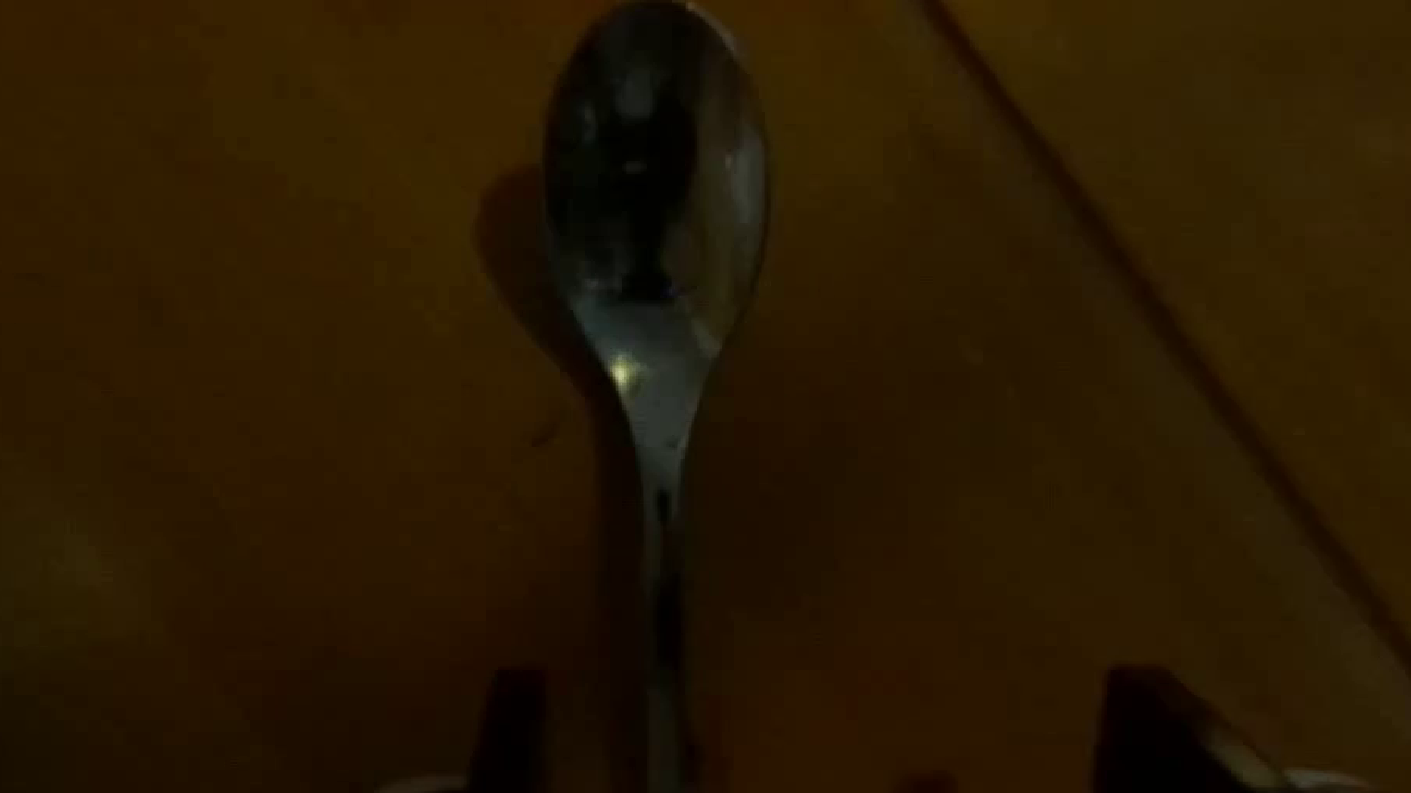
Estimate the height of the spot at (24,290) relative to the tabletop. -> 0.0 inches
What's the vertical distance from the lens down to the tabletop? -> 7.1 inches
